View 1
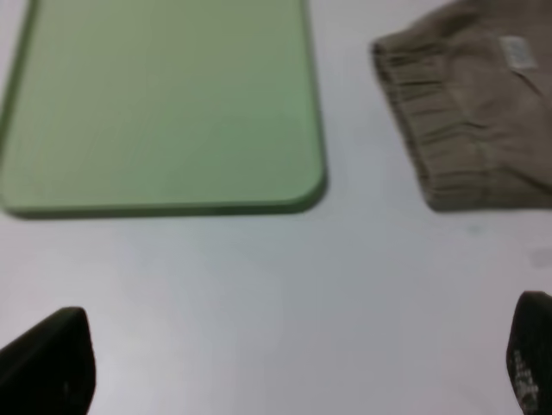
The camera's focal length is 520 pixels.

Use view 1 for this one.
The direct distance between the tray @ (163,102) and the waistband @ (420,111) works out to 21.3 cm.
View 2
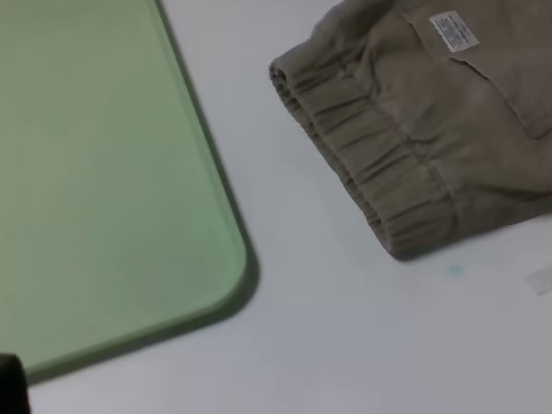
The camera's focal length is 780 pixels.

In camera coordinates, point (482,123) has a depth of 47.6 cm.
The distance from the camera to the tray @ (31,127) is 52.0 cm.
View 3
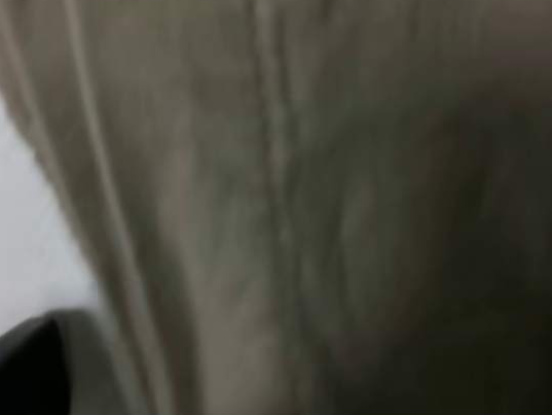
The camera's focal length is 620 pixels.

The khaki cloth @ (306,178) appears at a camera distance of 11.3 cm.
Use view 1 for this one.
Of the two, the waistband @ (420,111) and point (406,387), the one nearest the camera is point (406,387).
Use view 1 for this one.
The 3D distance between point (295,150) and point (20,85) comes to 24.7 cm.
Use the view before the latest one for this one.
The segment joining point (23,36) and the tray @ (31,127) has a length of 8.8 cm.
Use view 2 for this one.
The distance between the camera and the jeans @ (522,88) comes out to 49.1 cm.
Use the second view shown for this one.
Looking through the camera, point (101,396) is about 41.0 cm away.
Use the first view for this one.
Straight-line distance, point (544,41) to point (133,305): 40.9 cm.
